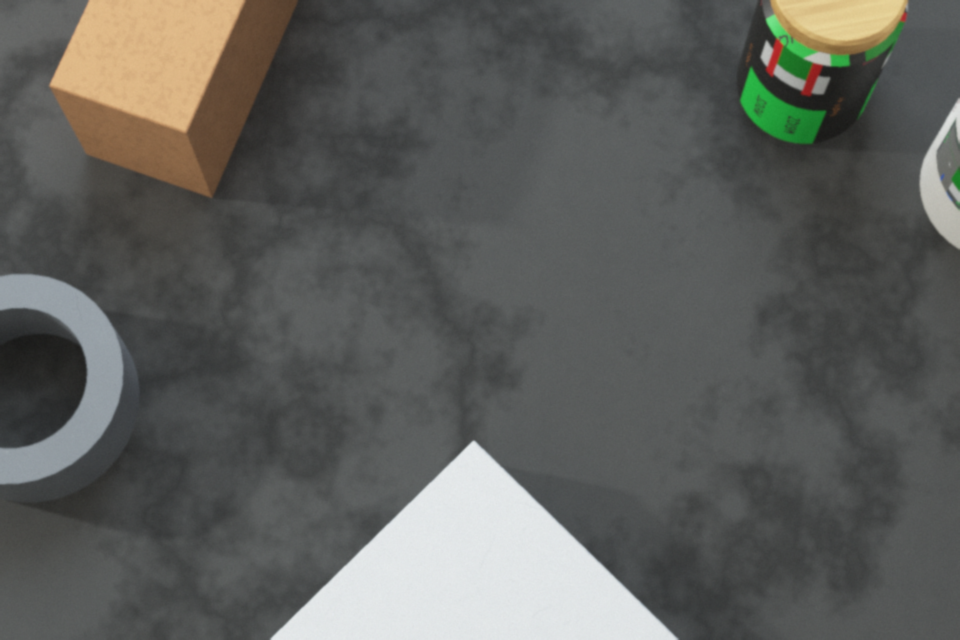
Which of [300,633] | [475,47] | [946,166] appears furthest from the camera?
[475,47]

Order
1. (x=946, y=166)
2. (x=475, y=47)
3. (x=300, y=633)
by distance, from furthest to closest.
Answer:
(x=475, y=47) → (x=946, y=166) → (x=300, y=633)

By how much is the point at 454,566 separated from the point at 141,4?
0.336 m

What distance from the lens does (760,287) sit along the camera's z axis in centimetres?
103.8

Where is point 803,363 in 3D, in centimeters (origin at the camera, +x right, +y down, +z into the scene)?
(17.7, 2.4, 102.5)

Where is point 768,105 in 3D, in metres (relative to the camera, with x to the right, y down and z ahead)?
(0.158, -0.118, 1.030)

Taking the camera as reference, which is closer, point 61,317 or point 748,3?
point 61,317

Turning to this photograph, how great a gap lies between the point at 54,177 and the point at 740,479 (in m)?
0.418

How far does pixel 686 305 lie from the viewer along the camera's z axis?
3.397 ft

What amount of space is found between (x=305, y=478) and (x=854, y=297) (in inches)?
12.49

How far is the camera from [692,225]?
1049 mm

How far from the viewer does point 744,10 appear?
1.087 m

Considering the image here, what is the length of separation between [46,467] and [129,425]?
0.196ft

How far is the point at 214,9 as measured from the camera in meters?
0.984

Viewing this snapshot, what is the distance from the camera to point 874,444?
101.2cm

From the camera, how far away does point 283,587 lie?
0.991 metres

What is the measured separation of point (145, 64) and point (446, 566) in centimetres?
30.3

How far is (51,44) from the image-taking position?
108.3cm

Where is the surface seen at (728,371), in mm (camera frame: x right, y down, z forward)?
(136, 28, 1024)

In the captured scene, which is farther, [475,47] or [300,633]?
[475,47]

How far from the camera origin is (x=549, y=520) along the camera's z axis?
0.954 m

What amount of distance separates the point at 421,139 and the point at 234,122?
4.16 inches
